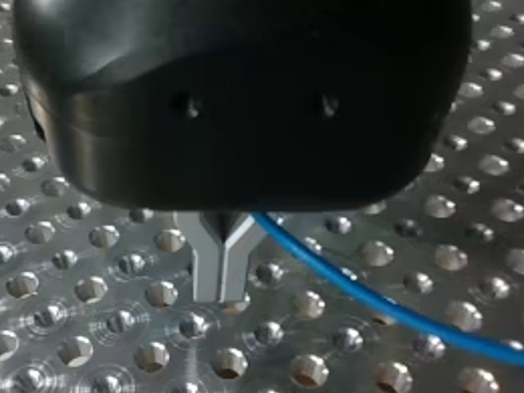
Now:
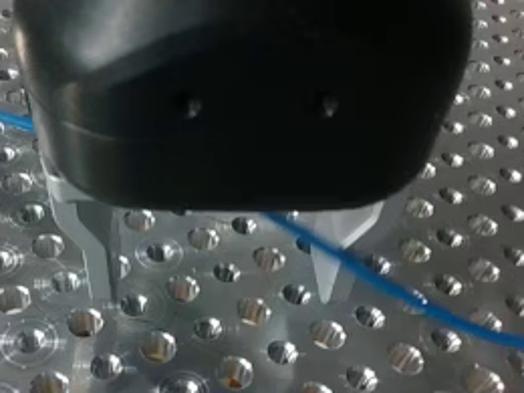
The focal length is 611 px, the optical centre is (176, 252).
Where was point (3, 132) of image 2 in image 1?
hidden
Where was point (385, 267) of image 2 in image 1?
out of view
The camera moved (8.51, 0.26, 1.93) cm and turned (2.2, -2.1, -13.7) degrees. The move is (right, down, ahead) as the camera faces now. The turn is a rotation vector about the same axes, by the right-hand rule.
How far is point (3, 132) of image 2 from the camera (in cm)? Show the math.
Same point in image 1: hidden, so can't triangulate
Depth ≈ 20.4 cm
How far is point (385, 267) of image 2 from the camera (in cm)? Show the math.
Same point in image 1: out of view, so can't triangulate
Depth ≈ 18.0 cm
